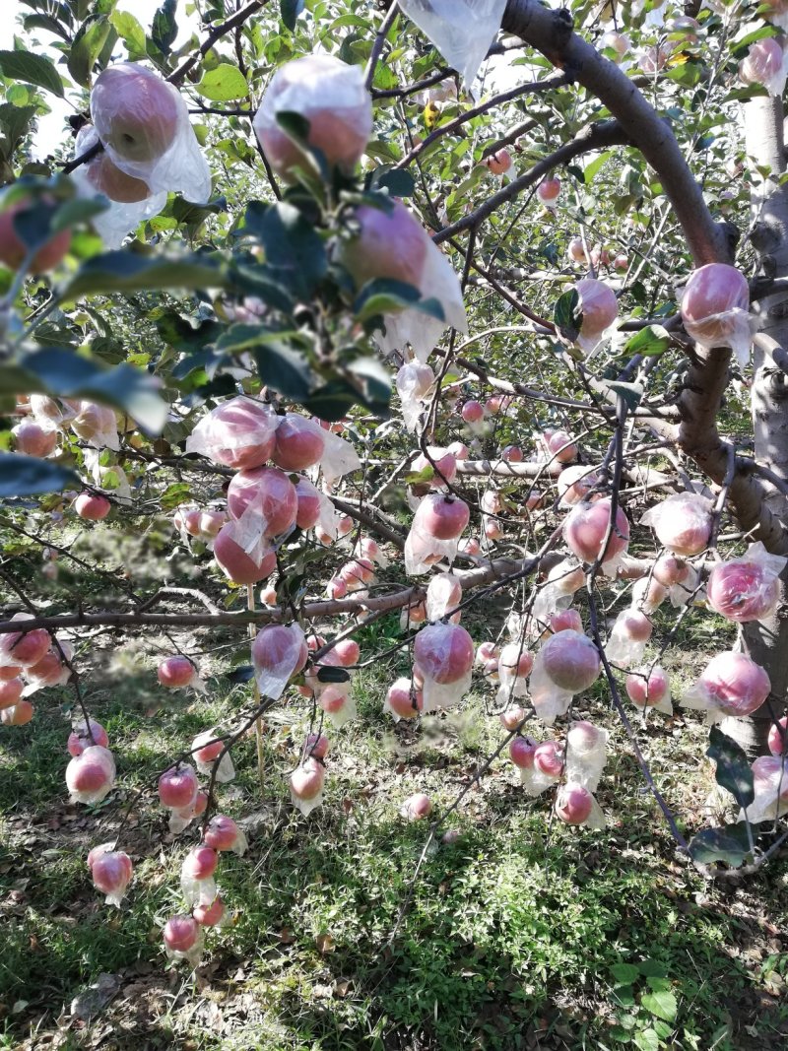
Q: How far into the scene is the thin branch located at (540, 169), counting from the camera?
A) 646 mm B) 1144 mm
A: B) 1144 mm
Q: Find the distance between the green leaf located at (144, 275) and the camera.
A) 92 mm B) 47 mm C) 183 mm D) 362 mm
A: D) 362 mm
